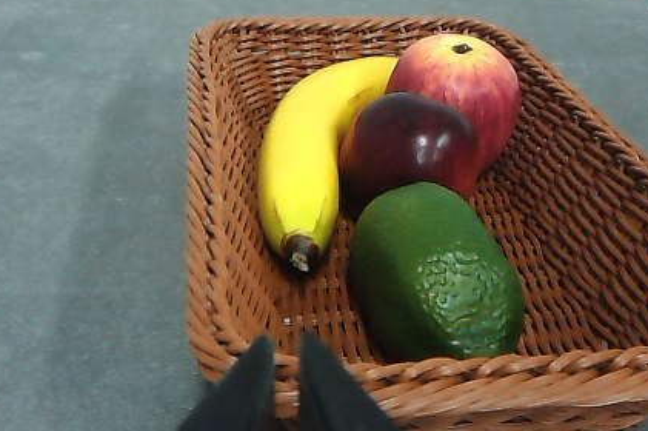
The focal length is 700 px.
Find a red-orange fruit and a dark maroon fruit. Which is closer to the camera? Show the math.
Red-orange fruit: at (462, 82), depth ≈ 34.5 cm
Dark maroon fruit: at (405, 142), depth ≈ 30.7 cm
Comparison: 30.7 < 34.5
Answer: dark maroon fruit
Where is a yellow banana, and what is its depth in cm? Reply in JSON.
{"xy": [305, 154], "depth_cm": 31.8}
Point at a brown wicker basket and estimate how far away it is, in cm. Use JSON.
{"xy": [230, 280], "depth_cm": 23.1}
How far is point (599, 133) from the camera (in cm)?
32.4
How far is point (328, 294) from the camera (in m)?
0.30
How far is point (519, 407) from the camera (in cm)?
19.7
